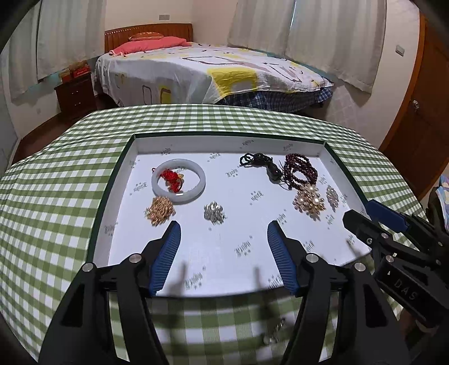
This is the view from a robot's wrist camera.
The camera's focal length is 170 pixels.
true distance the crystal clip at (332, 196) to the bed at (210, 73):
17.3 inches
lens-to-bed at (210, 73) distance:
16.9 inches
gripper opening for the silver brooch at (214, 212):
1.1 inches
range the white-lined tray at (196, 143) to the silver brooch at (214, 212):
4.6 inches
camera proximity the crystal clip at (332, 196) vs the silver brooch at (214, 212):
the silver brooch
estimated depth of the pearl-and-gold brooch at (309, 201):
8.0 inches
